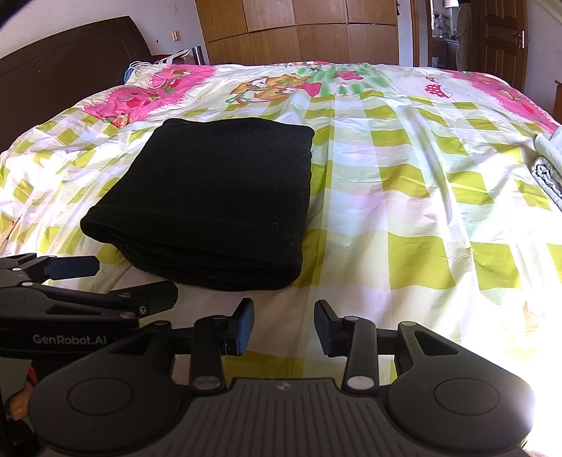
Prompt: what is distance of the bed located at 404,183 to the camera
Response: 25.1cm.

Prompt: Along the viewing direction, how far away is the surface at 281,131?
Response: 29.6cm.

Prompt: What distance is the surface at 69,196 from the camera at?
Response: 37.7cm.

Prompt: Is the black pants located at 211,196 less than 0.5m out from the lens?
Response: Yes.

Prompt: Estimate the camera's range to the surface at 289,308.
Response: 17.9cm.

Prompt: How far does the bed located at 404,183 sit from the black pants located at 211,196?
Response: 19.3cm.

